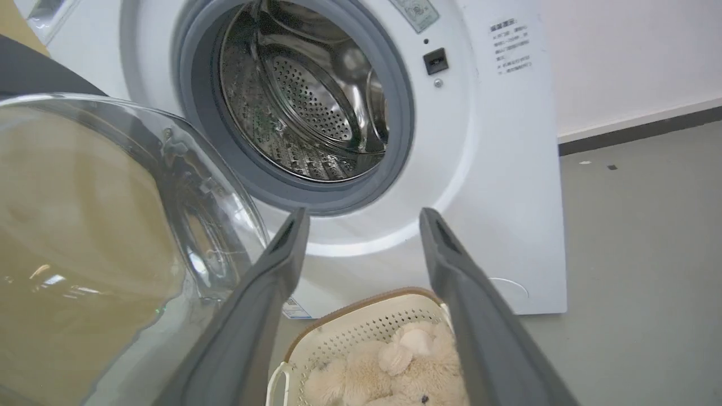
<question>Tell me how far it is between the basket at pixel x=349, y=332 and the surface at x=332, y=133.</question>
<answer>approximately 513 millimeters</answer>
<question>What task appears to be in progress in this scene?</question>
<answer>Loading or unloading laundry.</answer>
<question>Between the spot at pixel x=361, y=377 and the basket at pixel x=349, y=332, which is at greater depth?</question>
<answer>the basket</answer>
<question>Depth to the washing machine at pixel x=496, y=169, please.</question>
<answer>approximately 319 millimeters</answer>
<question>From the camera, how far is the surface at x=610, y=292?</question>
<answer>approximately 480 millimeters</answer>
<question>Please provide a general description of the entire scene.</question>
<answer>A white front-loading washing machine stands on a grey floor with its round door open, revealing a metal drum with no items visible inside. Below the opening is a light-coloured basket containing fluffy beige items. The two dark fingers of a gripper extend into the view from the bottom edge.</answer>
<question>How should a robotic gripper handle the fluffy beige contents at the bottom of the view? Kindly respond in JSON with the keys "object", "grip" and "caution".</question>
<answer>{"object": "fluffy beige item", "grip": "Close the fingers gently around a thick fold of the soft material and lift slowly.", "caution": "Avoid catching the rim of the basket or pulling hard on the fabric."}</answer>
